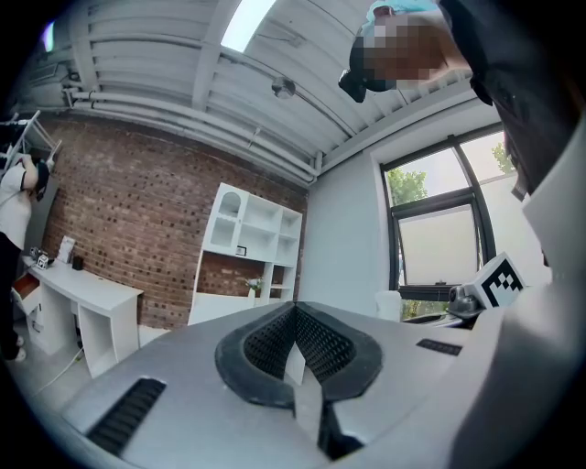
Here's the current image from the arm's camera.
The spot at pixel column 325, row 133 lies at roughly 161 cm from the camera.
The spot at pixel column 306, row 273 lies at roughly 195 cm from the camera.
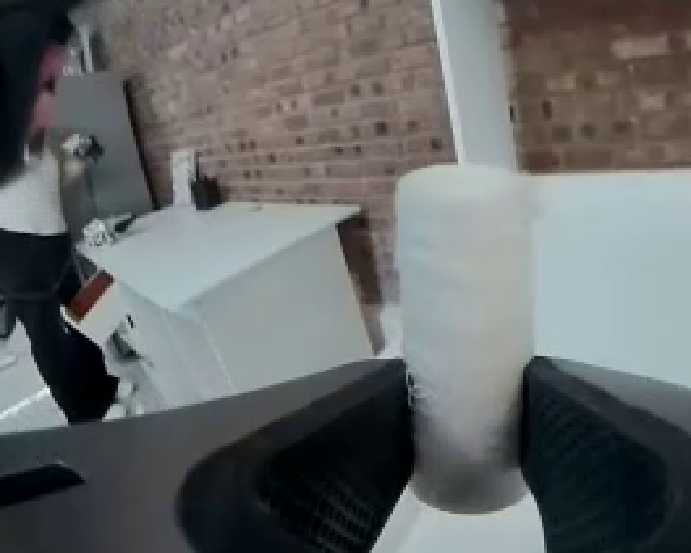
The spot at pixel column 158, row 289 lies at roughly 101 cm from the camera.
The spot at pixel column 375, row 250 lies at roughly 130 cm from the camera.
